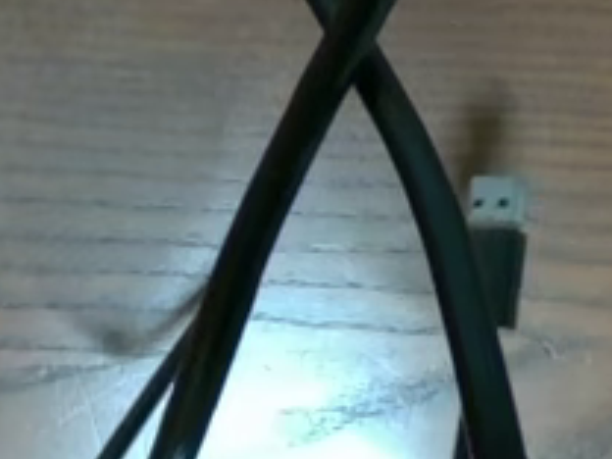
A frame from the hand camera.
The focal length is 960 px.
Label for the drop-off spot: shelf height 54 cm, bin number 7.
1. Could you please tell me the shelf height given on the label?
The shelf height is 54 cm.
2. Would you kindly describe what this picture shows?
Two thick black cable-like strands cross over a wood-grain surface, with a USB plug on the right, a thinner black cable at the lower left and a bright glare at the bottom.
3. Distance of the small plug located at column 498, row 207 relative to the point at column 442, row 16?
Estimated: 48 mm.
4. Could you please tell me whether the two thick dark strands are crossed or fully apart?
Crossed near the top
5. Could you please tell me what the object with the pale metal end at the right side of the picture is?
It is a USB plug.
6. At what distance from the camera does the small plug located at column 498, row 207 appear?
Estimated at 231 mm.
